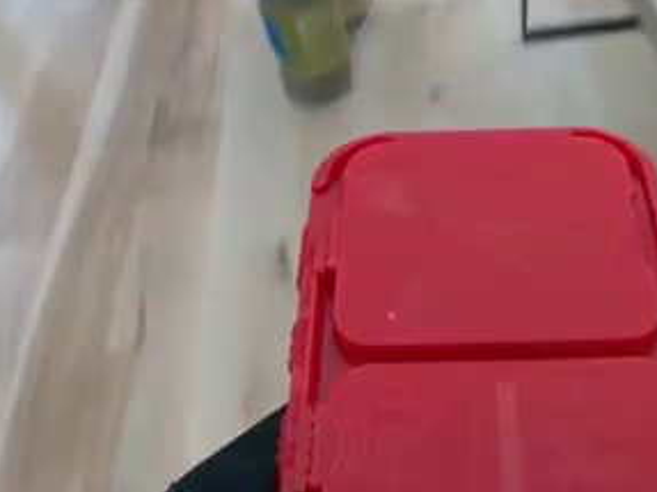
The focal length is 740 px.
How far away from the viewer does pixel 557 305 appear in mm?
82

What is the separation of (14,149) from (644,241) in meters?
0.456

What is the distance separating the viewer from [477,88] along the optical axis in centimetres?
44.0

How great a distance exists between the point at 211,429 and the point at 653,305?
0.265m

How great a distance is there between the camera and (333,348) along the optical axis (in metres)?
0.086

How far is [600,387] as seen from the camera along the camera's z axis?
0.247ft

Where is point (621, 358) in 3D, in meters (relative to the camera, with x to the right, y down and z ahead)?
(0.032, 0.012, 0.077)

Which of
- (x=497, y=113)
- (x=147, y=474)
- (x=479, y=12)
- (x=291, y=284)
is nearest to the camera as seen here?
(x=147, y=474)

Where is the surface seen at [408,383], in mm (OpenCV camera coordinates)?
(9, 15, 79)

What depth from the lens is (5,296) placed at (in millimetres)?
399

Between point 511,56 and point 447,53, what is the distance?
0.131ft

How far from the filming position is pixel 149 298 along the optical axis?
378 millimetres

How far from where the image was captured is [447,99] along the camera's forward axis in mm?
438

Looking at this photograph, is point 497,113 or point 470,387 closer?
point 470,387

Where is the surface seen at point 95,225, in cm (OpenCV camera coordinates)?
(-12.4, -1.0, 42.2)

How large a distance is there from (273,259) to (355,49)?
177 mm

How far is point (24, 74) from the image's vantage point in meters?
0.537

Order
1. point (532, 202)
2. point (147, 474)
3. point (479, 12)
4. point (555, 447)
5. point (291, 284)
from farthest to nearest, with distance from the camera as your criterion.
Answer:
point (479, 12) > point (291, 284) > point (147, 474) > point (532, 202) > point (555, 447)

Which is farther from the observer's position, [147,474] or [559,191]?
[147,474]

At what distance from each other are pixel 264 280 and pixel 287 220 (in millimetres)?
40

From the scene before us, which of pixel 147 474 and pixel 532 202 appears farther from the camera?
pixel 147 474

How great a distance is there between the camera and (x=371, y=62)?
475 mm
